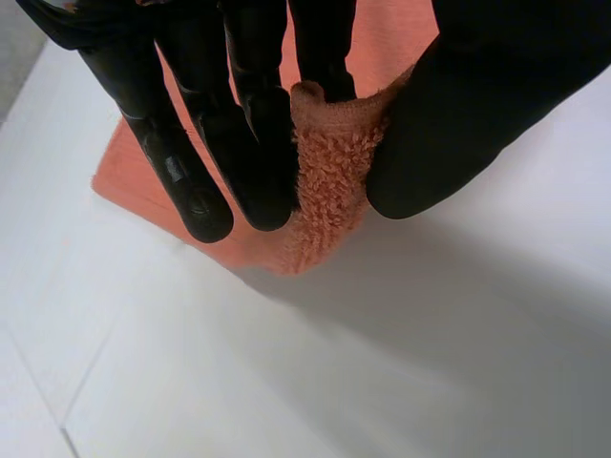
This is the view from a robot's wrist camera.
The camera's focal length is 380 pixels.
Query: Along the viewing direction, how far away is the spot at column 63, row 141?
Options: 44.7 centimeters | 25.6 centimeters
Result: 44.7 centimeters
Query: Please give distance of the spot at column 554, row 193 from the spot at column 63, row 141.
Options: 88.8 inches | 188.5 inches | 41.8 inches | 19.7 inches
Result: 19.7 inches
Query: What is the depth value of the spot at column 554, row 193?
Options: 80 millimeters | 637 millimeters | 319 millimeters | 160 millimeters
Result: 160 millimeters
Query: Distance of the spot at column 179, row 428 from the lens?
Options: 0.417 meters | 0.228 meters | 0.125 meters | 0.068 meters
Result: 0.228 meters
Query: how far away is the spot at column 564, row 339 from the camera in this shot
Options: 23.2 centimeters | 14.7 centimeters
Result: 14.7 centimeters
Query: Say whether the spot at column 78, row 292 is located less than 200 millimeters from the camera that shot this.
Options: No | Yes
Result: No
